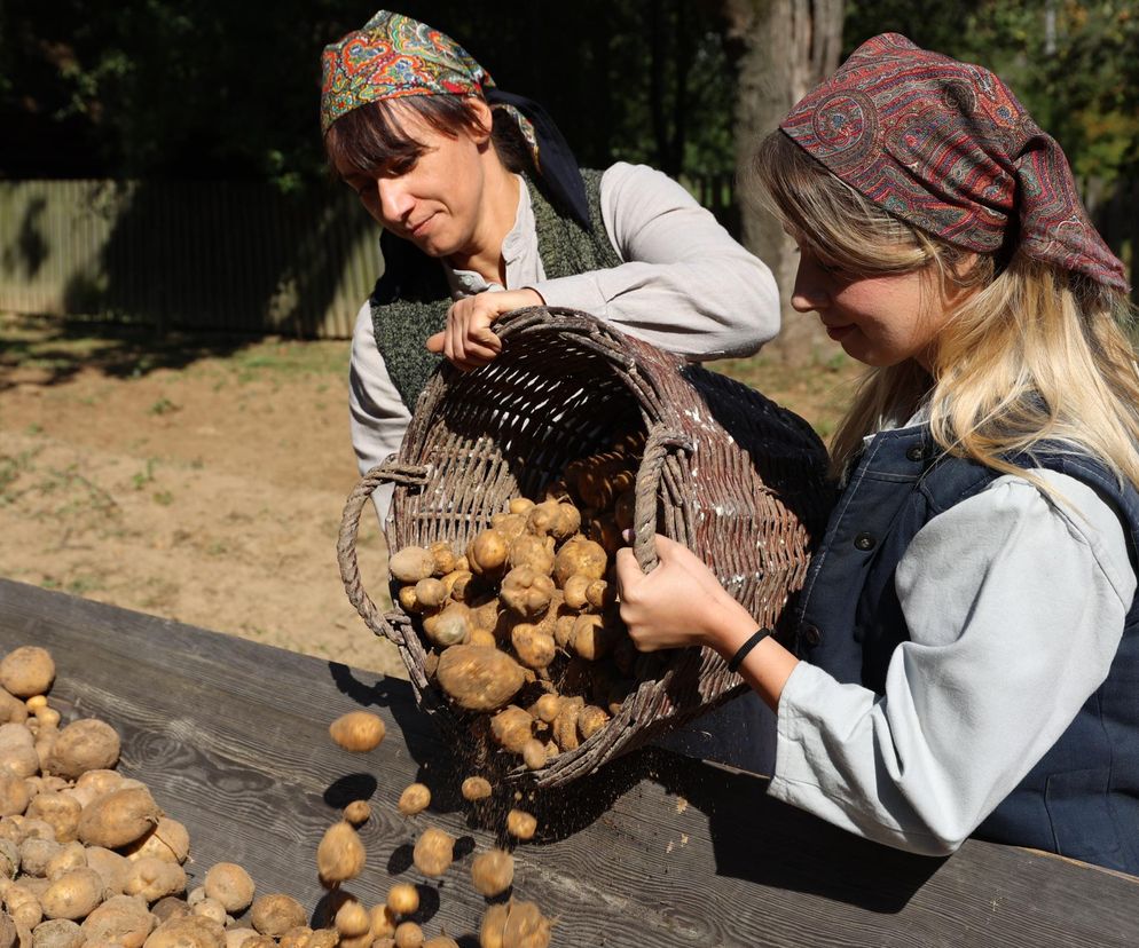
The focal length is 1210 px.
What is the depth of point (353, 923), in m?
2.125
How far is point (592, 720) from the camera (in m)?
1.769
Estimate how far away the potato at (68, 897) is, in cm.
228.9
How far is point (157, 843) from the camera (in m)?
2.523
